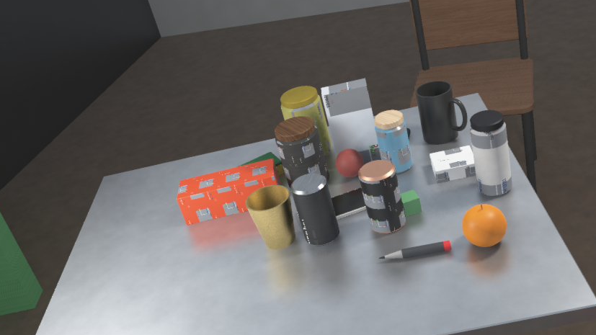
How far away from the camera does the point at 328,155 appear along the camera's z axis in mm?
1581

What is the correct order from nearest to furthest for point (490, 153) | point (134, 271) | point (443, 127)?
point (490, 153), point (134, 271), point (443, 127)

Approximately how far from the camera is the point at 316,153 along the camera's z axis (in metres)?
1.435

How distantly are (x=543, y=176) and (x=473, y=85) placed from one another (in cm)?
51.1

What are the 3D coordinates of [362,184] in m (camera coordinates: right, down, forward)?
(0.113, 0.029, 1.251)

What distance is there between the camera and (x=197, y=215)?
1465mm

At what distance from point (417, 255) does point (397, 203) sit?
106 mm

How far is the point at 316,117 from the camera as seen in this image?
1529mm

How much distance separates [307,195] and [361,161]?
24.8 centimetres

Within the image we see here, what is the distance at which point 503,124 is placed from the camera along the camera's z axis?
1.241 m

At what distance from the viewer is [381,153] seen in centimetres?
143.9

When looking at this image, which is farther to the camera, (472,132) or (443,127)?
(443,127)

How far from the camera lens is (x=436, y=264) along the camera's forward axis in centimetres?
118.4

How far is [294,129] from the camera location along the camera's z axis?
1.423 meters

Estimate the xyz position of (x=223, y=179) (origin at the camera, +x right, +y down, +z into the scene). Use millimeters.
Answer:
(-155, 24, 1468)

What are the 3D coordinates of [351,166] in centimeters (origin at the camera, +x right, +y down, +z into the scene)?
(10.9, -0.1, 144.5)

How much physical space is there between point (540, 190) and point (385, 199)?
169.9 centimetres

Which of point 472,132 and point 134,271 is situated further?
point 134,271

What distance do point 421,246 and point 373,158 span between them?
0.346m

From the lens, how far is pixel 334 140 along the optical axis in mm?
1489

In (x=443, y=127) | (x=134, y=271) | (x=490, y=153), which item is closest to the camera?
(x=490, y=153)

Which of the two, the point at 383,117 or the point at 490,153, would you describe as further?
the point at 383,117

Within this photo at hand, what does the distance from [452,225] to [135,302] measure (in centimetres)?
58.9
